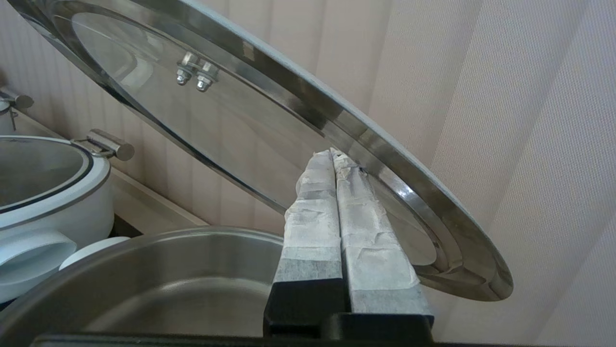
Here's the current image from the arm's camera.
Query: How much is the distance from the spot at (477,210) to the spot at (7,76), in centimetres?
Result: My estimate is 121.2 centimetres.
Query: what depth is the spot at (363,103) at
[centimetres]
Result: 31.7 centimetres from the camera.
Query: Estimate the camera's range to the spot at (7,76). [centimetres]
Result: 85.8 centimetres from the camera.
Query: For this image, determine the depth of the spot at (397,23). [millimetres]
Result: About 283 millimetres from the camera.
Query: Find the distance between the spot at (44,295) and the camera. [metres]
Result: Depth: 0.251 metres.
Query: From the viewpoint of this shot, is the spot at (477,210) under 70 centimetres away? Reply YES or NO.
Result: YES.
